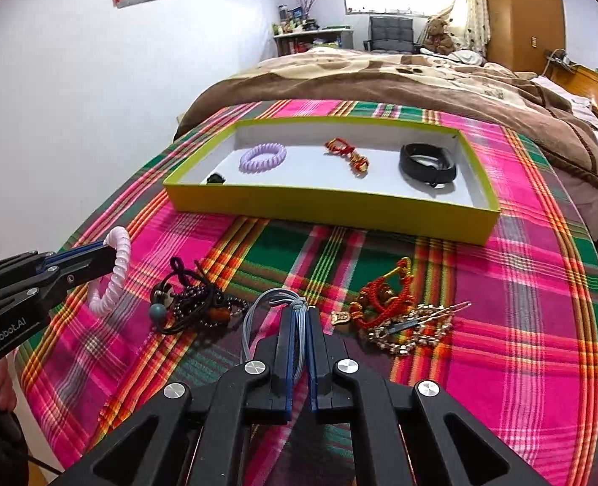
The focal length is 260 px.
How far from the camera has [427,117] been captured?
0.333m

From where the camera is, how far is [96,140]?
97.7cm

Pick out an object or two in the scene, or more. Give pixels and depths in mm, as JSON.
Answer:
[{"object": "yellow tray", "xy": [342, 208], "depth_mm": 176}]

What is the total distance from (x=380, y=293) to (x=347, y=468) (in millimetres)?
93

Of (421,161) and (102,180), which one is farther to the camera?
(102,180)

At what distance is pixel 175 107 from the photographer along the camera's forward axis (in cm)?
140.6

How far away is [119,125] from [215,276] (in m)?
1.474

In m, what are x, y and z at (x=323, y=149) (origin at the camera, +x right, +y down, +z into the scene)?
(0.027, -0.104, 0.276)

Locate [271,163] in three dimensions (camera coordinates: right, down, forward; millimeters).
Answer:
(-28, -83, 260)

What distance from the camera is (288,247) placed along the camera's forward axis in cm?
18.4

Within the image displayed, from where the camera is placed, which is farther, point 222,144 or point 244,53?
point 244,53

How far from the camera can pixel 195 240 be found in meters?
0.204

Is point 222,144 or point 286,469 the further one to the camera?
point 222,144

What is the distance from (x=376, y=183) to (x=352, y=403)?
191mm

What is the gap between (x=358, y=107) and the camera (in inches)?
14.94

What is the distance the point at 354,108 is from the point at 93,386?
470mm

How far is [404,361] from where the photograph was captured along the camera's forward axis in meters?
0.116

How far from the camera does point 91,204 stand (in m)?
1.057
